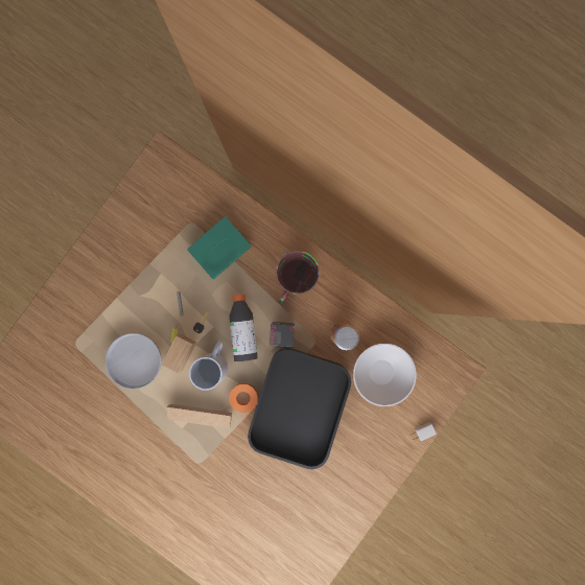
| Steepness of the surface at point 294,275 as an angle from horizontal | 0° |
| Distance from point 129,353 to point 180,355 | 5.5in |
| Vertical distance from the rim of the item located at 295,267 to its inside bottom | 4.7in |
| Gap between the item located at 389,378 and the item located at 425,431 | 3.3in |
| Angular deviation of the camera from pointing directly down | 1° |
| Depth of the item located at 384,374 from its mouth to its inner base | 1.7in |
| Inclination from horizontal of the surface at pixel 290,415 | 0° |
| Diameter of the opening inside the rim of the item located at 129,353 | 4.9in |
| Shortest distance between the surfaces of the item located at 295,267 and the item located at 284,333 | 1.6in |
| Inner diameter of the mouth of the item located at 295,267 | 3.4in |
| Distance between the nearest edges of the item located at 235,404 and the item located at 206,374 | 1.2in |
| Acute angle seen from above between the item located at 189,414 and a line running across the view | 8° |
